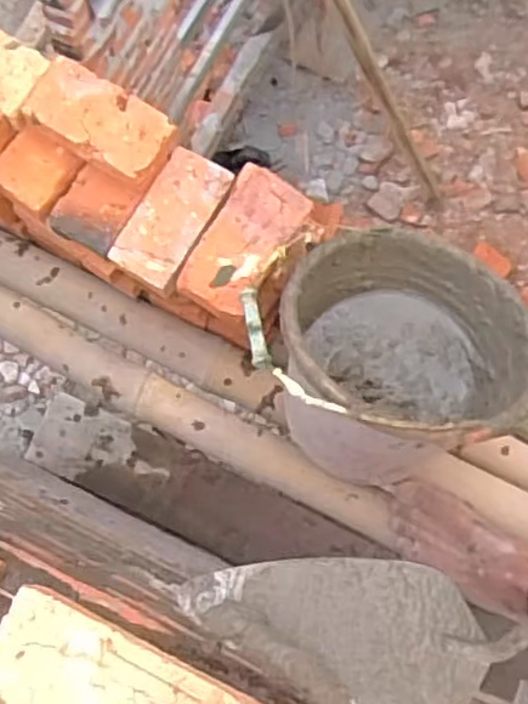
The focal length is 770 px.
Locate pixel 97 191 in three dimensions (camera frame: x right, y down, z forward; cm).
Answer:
(-19.5, -18.9, 89.0)

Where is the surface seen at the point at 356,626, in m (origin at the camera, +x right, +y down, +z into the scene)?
(0.055, 0.166, 0.476)

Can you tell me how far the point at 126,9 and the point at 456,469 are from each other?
5.873 ft

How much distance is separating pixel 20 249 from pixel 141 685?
0.738 meters

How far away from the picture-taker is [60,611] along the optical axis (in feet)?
1.423

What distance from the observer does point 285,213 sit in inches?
32.88

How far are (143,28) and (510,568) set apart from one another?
1933 millimetres

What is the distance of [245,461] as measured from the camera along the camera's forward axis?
99.5 cm

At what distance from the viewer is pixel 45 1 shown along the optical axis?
1.829m

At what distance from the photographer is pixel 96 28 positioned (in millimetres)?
1969

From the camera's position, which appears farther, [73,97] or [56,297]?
[56,297]

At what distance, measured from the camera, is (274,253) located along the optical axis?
32.07 inches

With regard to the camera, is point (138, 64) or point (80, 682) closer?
point (80, 682)

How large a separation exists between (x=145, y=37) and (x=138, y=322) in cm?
157.4

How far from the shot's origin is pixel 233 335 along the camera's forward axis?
1.020 metres

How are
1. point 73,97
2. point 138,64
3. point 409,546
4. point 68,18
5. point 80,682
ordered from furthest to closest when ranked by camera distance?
point 138,64 → point 68,18 → point 409,546 → point 73,97 → point 80,682

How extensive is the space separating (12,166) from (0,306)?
218 millimetres

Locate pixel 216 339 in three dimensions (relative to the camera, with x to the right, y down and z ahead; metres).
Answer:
(-0.063, -0.017, 1.024)

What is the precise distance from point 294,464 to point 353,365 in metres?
0.148

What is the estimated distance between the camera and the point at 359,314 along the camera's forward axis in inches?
37.79

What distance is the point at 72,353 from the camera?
1020mm

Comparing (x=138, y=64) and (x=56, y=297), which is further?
(x=138, y=64)

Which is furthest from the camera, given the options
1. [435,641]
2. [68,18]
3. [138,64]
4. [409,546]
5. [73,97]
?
[138,64]
